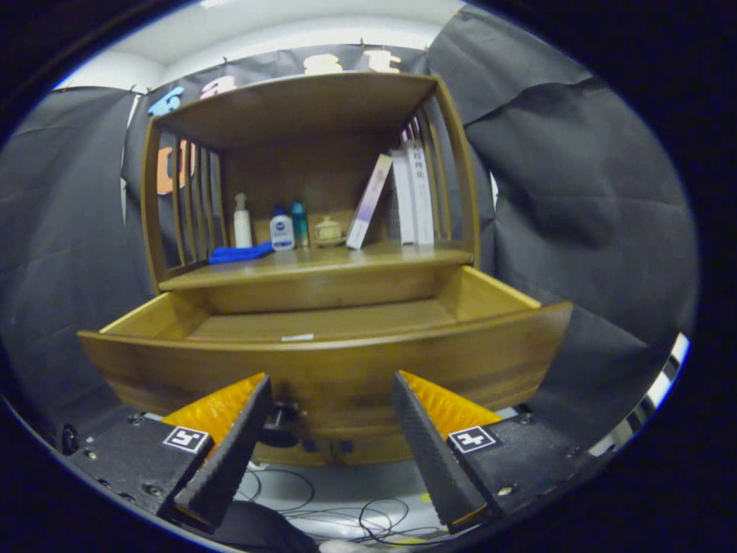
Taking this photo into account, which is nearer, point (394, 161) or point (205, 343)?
point (205, 343)

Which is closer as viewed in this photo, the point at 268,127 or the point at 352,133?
the point at 268,127

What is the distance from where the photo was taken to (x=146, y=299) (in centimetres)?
83.1

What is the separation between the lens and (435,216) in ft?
1.63

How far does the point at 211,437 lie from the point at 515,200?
3.642 feet

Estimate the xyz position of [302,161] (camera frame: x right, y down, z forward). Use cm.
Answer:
(-17.5, -37.6, 61.3)

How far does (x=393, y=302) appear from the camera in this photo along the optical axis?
469 mm

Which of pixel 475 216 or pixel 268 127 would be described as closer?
pixel 475 216

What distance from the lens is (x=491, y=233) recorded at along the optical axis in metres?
0.98

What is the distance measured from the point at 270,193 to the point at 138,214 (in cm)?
83.4

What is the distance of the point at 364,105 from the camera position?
0.41 metres

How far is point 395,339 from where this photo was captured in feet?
0.51

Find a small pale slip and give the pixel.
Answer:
(298, 337)

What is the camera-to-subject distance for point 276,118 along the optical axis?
42.1 cm

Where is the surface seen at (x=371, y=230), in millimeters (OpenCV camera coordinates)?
(12, -149, 685)

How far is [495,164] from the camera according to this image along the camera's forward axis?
2.764ft

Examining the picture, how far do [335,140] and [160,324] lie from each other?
0.68 metres

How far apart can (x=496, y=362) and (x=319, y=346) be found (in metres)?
0.14

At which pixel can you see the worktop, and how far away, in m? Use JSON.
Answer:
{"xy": [314, 265], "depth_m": 0.374}
